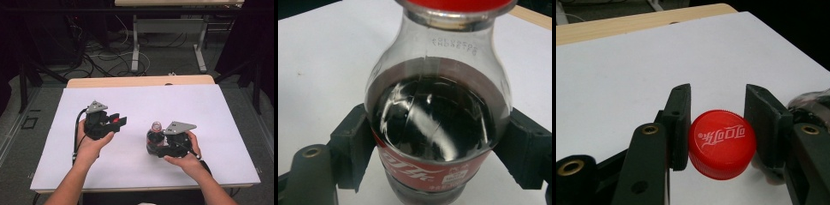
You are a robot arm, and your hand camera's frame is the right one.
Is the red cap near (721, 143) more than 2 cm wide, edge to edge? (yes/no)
Yes
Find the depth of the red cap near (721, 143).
0.086 m
